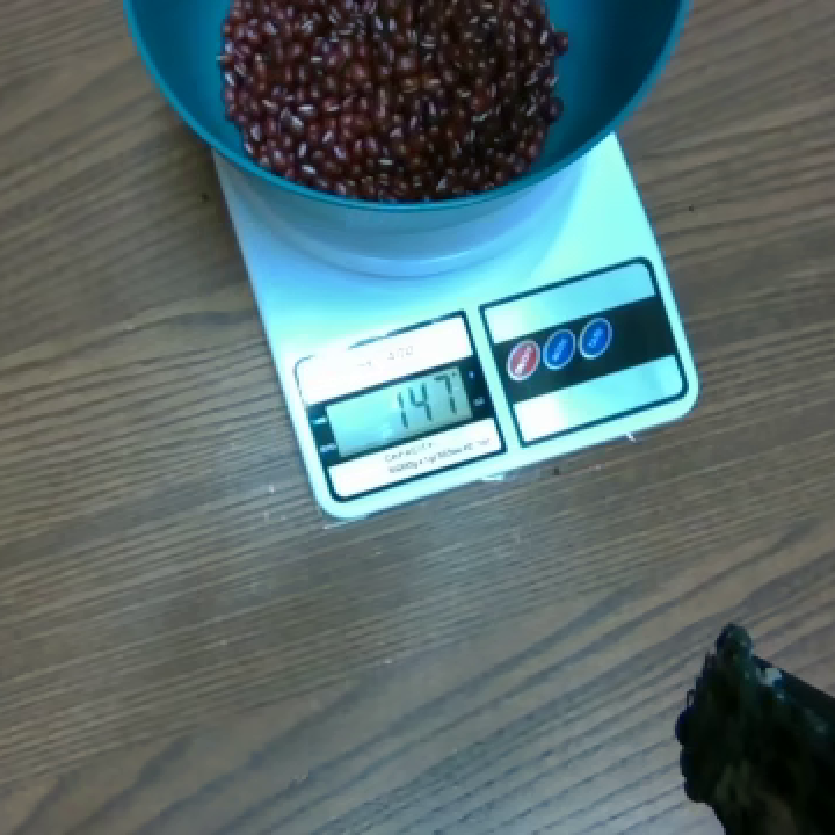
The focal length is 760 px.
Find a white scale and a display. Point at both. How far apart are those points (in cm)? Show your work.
White scale: pixel (476, 339), depth ≈ 28.4 cm
Display: pixel (416, 407), depth ≈ 28.3 cm
Gap across the image ≈ 3.4 cm
Depth gap = 28.4 − 28.3 = 0.1 cm
Straight-line distance = √(gap across the image² + depth gap²) = √(3.4² + 0.1²) = 3.4 cm
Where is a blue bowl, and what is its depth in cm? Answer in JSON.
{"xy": [611, 49], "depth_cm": 24.8}
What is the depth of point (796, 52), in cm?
31.7
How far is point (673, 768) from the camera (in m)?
0.281
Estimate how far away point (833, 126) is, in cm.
31.3
